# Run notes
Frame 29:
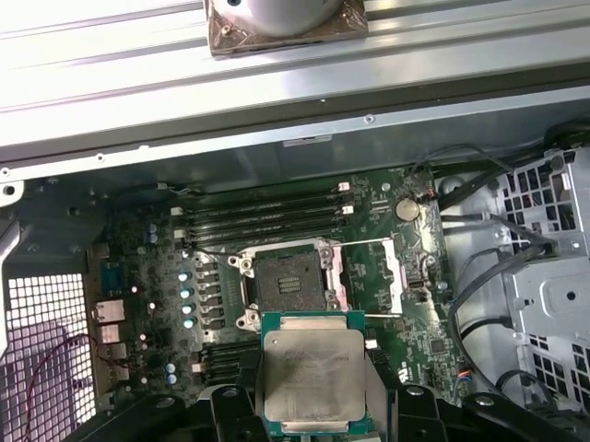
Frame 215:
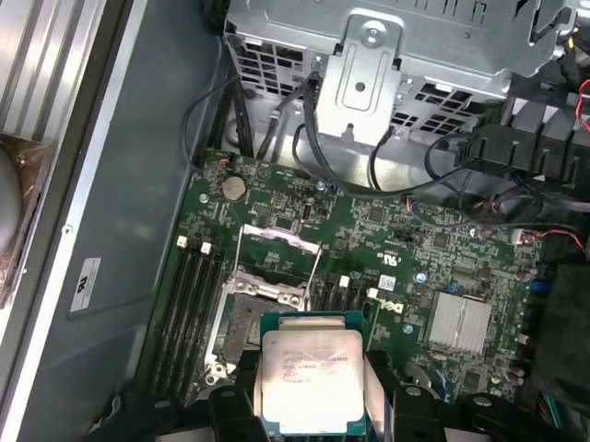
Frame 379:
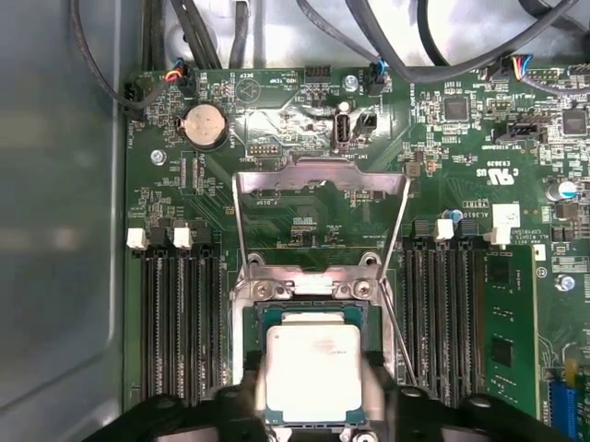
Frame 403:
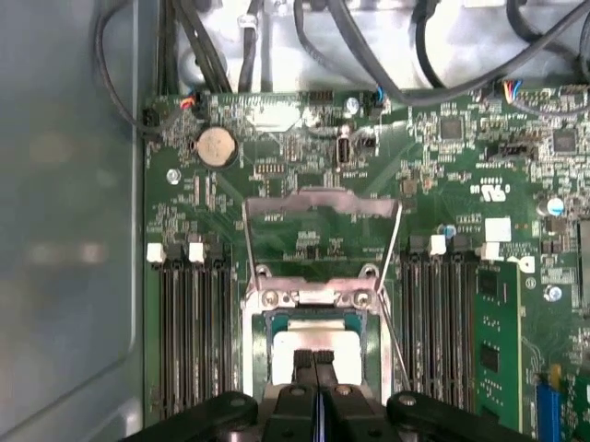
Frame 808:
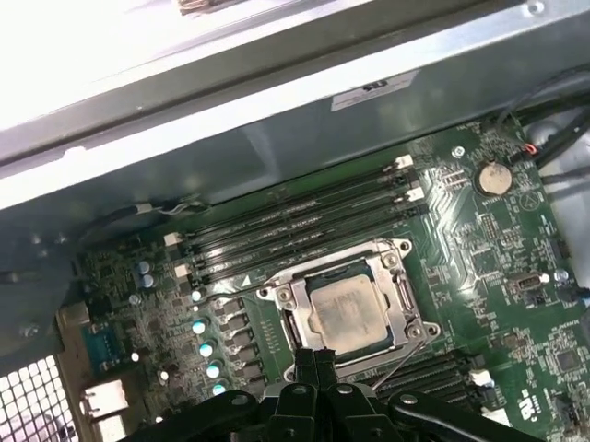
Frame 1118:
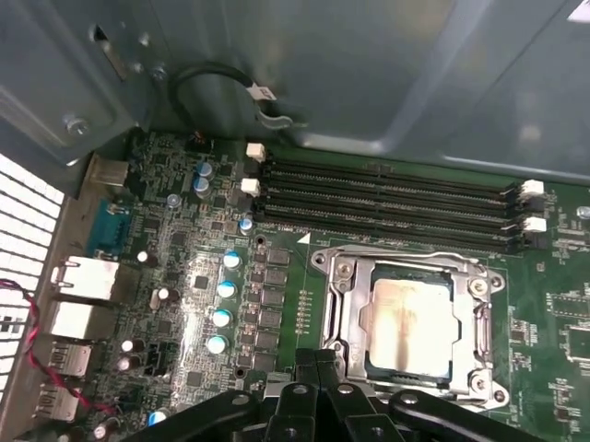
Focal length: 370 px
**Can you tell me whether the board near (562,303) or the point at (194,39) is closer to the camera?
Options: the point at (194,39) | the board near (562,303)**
the point at (194,39)

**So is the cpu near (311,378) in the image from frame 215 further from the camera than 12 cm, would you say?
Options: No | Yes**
Yes

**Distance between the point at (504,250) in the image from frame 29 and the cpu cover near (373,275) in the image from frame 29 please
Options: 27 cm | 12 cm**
12 cm

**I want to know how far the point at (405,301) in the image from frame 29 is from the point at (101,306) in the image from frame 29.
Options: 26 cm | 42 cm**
26 cm

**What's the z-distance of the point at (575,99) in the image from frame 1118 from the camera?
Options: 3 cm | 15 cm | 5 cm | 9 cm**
15 cm

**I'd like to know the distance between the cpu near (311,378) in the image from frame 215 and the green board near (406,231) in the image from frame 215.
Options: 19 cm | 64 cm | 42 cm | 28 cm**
19 cm

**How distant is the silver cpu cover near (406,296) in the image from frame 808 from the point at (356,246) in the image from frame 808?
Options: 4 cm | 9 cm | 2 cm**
4 cm

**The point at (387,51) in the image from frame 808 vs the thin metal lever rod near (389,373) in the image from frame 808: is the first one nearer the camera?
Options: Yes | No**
Yes

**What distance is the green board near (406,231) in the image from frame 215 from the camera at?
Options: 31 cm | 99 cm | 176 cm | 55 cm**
31 cm

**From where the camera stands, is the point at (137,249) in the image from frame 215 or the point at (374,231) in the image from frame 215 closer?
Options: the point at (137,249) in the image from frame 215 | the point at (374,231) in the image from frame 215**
the point at (137,249) in the image from frame 215

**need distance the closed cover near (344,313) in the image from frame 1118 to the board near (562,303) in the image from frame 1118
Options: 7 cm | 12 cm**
12 cm

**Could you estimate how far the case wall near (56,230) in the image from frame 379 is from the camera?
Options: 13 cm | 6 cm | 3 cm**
13 cm

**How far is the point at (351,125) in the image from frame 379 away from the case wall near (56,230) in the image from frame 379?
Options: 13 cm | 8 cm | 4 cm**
13 cm

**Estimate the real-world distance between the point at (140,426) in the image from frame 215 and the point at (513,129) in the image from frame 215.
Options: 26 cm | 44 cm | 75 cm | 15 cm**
26 cm

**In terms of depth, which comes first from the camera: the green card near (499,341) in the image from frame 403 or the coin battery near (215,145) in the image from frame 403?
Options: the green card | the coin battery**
the green card

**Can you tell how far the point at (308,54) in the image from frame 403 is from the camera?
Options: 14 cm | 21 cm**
21 cm

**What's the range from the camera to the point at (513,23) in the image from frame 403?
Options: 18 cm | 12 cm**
18 cm

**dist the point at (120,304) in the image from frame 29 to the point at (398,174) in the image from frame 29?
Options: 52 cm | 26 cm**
26 cm

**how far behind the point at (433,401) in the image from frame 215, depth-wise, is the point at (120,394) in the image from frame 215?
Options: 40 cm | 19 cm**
19 cm

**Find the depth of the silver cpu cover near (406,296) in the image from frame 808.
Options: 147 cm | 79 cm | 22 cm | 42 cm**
22 cm

